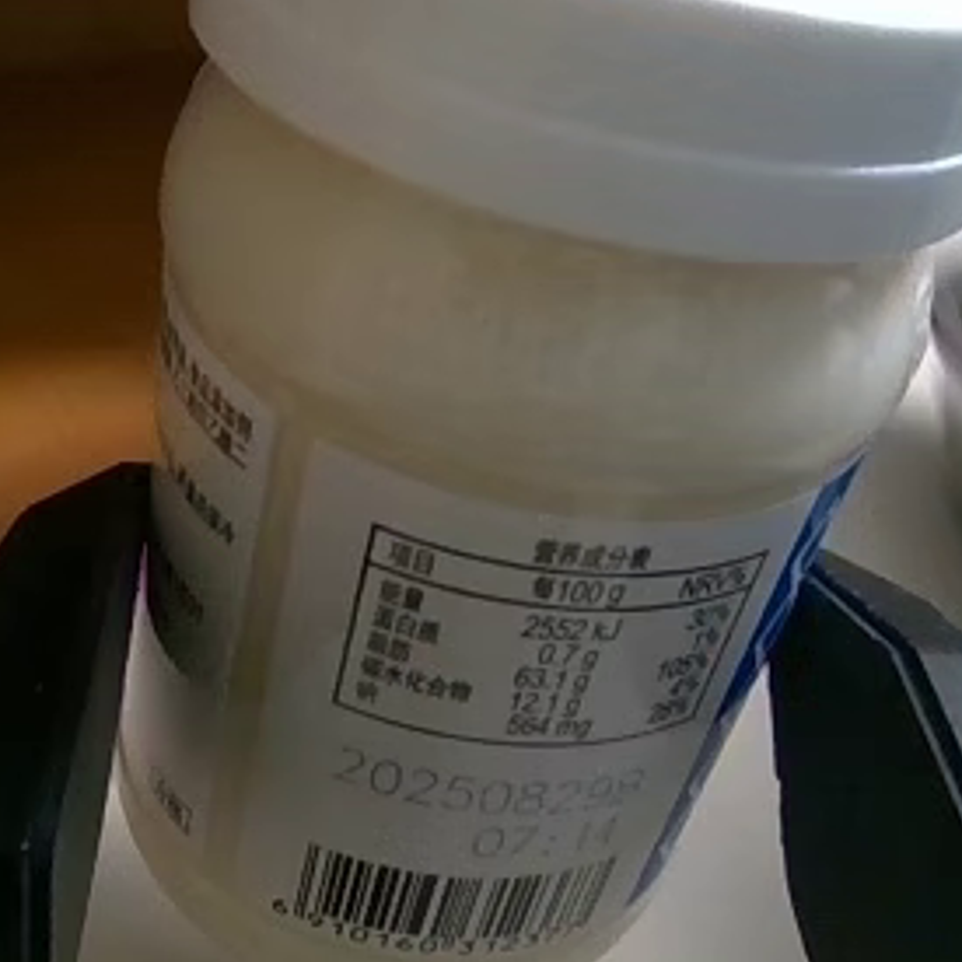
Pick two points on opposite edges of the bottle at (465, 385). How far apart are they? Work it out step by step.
Actual size ≈ 4.5 cm
Edge pixels: (164, 333), (863, 455)
Size in the image = √((863 − 164)² + (455 − 333)²) = 710 px
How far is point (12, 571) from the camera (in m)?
0.093
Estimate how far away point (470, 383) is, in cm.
7.7
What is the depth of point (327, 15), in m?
0.071
